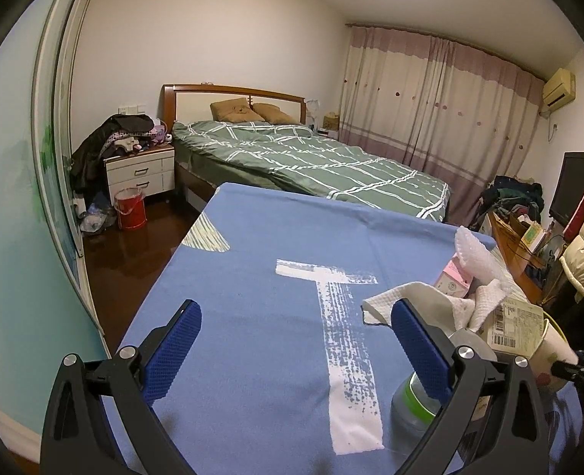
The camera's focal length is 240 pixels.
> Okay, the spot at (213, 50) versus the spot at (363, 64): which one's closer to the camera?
spot at (213, 50)
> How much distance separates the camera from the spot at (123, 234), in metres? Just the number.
1.39
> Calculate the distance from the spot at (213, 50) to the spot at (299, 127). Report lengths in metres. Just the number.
1.30
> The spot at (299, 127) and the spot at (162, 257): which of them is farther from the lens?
spot at (299, 127)
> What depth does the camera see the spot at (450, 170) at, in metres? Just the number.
2.39
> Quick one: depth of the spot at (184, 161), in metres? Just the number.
1.60
